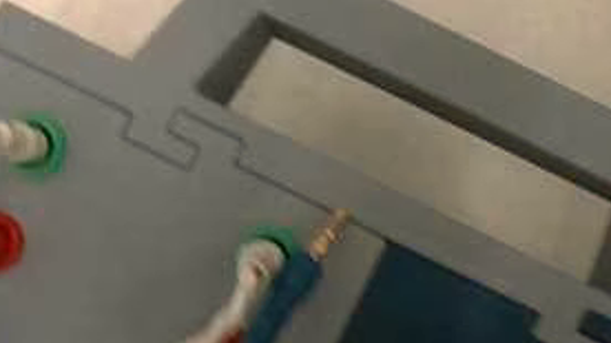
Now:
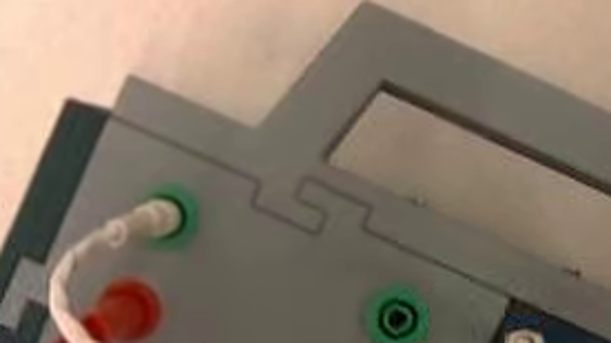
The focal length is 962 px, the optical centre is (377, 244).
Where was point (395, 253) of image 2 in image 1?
[267, 190]
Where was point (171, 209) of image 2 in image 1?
[35, 134]
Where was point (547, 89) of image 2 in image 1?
[428, 27]
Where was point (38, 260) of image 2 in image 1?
out of view
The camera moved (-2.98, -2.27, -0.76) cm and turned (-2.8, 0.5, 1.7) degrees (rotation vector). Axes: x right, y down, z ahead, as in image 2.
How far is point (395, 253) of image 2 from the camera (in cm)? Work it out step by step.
In image 1: (267, 190)
Lens distortion: small
With the camera's turn undone = (267, 190) rotated by (2.8, -0.5, -1.7) degrees = (256, 146)
Parallax in x = 256 - 395 = -139 px
Pixels from centre = 256 - 377 = -121 px
Depth = (focal length * move right - pixels from centre * move ahead) / parallax = (962 * (-2.98) - (-121) * (-0.76)) / (-139) = (-2866.76 - 91.96) / (-139) = -2958.72 / (-139) = 21.3 cm
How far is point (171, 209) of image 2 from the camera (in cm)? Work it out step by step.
In image 1: (35, 134)
Lens distortion: small
With the camera's turn undone = (35, 134) rotated by (2.8, -0.5, -1.7) degrees = (19, 96)
Parallax in x = 19 - 171 = -152 px
Pixels from centre = 19 - 377 = -358 px
Depth = (focal length * move right - pixels from centre * move ahead) / parallax = (962 * (-2.98) - (-358) * (-0.76)) / (-152) = (-2866.76 - 272.08) / (-152) = -3138.84 / (-152) = 20.7 cm
